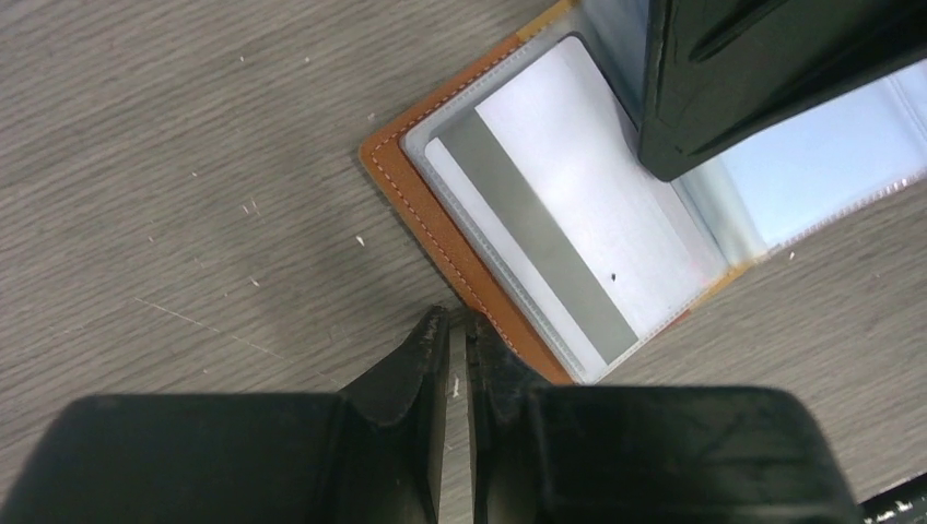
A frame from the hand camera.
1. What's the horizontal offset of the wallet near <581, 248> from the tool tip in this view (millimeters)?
right 37 mm
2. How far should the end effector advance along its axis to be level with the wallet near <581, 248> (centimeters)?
~1.1 cm
